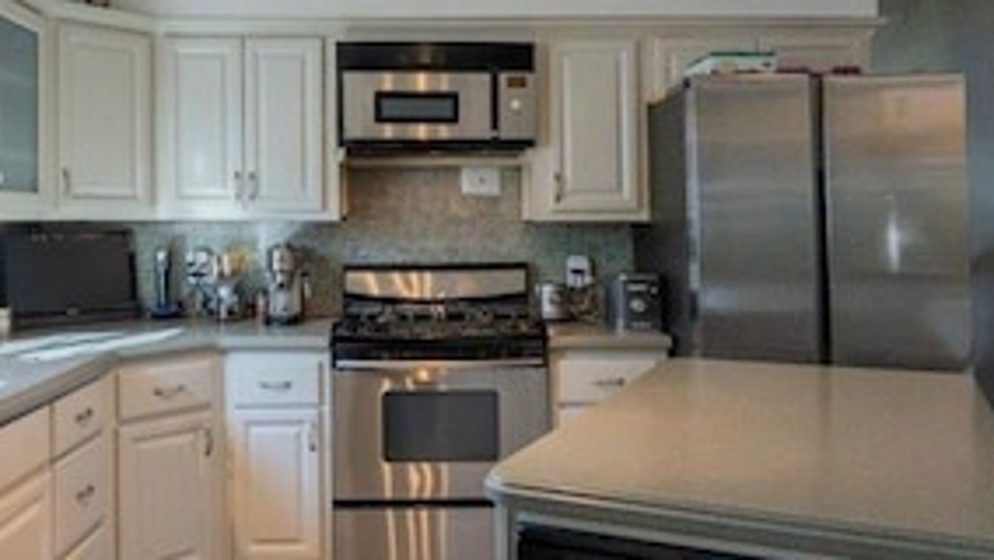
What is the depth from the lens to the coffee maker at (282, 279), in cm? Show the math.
Opposite edges: (287, 243), (283, 325)
Physical size across the view ≈ 33.7 cm
Size in the image = √((287 - 283)² + (325 - 243)²) = 82 px
Focal length ≈ 900 px
Distance = focal length × physical size / size in the image = 900 × 33.7 / 82 = 369.9 cm
